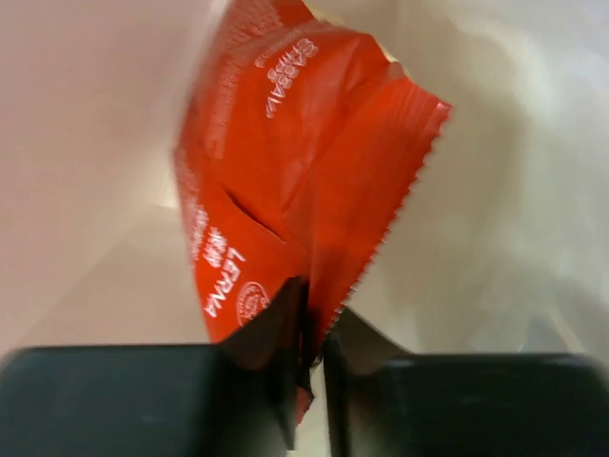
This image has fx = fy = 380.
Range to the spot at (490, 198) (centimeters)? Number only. 26.5
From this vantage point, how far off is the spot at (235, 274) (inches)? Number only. 6.6
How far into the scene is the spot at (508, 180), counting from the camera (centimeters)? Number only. 25.7
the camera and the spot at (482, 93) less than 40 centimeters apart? yes
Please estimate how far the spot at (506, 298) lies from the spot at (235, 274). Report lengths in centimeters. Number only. 20.4
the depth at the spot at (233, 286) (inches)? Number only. 6.7
